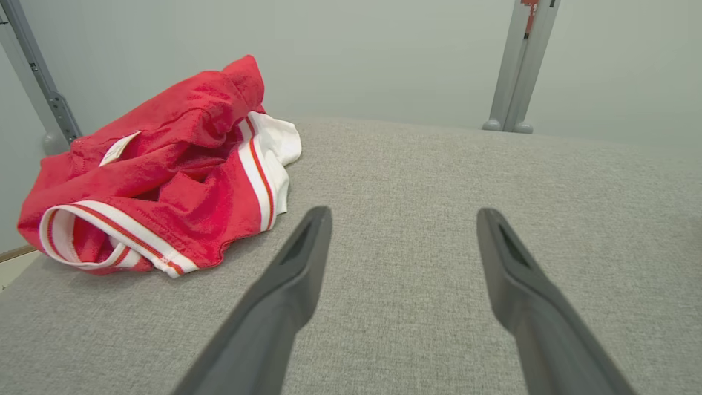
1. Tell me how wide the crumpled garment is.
I'd put it at 0.21 meters.
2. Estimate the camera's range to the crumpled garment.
It's 0.25 meters away.
